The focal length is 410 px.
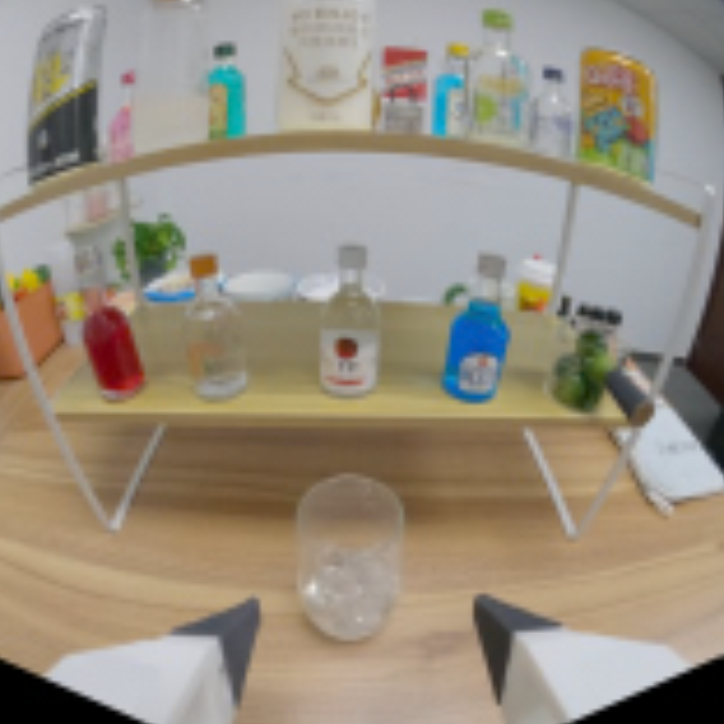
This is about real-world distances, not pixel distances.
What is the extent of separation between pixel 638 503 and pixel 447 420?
0.326 metres

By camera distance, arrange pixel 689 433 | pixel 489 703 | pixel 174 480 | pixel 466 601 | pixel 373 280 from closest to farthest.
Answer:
pixel 489 703 < pixel 466 601 < pixel 174 480 < pixel 689 433 < pixel 373 280

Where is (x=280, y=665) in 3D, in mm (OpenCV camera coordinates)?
(-62, 227, 238)

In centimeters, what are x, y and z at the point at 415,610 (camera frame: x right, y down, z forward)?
(4.5, 20.3, 28.7)

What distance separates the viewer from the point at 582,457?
1.496 ft

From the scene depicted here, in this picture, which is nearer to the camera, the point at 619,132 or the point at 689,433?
the point at 619,132

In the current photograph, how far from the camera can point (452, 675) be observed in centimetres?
23.3

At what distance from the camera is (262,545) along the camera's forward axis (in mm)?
339

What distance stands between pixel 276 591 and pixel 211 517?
0.110 metres

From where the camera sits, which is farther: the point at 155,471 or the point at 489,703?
the point at 155,471

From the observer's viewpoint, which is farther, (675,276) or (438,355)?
(675,276)

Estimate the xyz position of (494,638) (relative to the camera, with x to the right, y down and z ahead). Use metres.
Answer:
(0.039, 0.079, 0.093)

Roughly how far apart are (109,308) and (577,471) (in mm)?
510

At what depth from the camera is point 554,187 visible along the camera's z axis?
184.2 cm

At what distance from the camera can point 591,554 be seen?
12.88 inches

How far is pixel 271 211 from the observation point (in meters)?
1.902

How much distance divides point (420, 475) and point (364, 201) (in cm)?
173.9

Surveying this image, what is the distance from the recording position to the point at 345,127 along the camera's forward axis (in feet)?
0.611

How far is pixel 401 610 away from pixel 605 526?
0.808ft

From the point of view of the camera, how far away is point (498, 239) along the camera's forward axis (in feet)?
6.556

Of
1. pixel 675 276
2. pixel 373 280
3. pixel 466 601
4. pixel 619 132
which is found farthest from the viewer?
pixel 675 276

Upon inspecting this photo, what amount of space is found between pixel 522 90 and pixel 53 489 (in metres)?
0.581

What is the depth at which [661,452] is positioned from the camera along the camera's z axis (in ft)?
1.416
